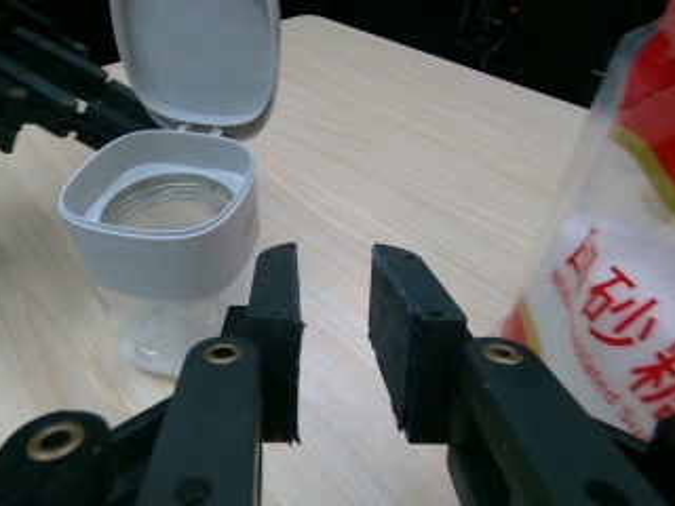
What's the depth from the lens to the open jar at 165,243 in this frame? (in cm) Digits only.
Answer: 16.6
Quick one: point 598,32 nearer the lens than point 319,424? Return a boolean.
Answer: False
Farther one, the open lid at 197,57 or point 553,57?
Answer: point 553,57
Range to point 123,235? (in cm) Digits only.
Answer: 16.2
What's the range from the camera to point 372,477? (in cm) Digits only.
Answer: 20.7
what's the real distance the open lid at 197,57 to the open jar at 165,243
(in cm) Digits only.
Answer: 10.1
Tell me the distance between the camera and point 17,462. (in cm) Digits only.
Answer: 5.1
